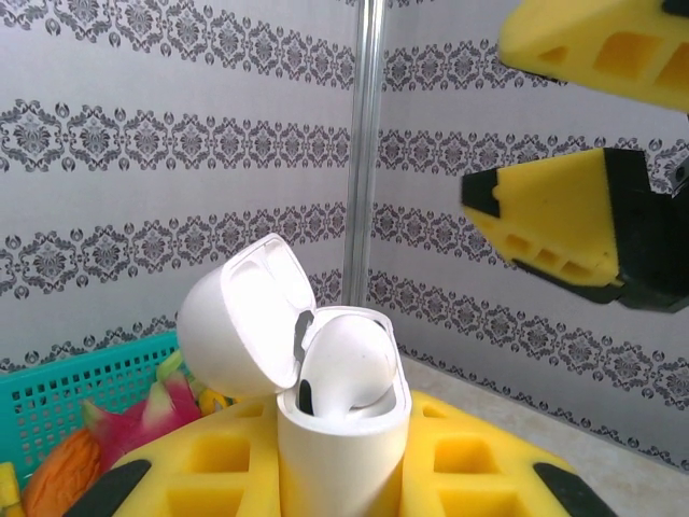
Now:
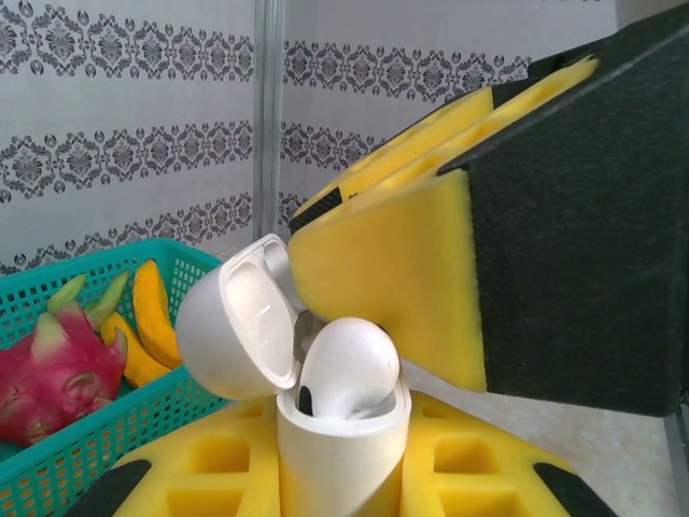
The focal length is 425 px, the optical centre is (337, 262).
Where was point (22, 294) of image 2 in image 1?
[136, 360]
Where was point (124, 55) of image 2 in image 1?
[239, 149]
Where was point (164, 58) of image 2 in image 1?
[272, 150]
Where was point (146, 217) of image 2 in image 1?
hidden
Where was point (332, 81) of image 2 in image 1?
[423, 165]
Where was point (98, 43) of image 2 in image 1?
[220, 141]
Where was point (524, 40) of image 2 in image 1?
[628, 121]
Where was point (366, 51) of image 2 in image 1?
[458, 136]
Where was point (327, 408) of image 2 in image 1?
moved
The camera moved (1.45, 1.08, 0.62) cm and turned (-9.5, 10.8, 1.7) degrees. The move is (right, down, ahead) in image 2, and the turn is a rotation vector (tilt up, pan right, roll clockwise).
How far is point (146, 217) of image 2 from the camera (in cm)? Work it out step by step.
Match in image 1: hidden, so can't triangulate
Depth by eye ~ 63.7 cm
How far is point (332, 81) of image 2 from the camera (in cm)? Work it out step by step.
Match in image 1: (423, 165)
Lens distortion: small
Corrected for the turn = (423, 165) rotated by (9.5, -10.8, -1.7) degrees = (340, 88)
Shift in x = 340 - 332 = 8 px, too small to triangulate
Depth by eye ~ 70.2 cm
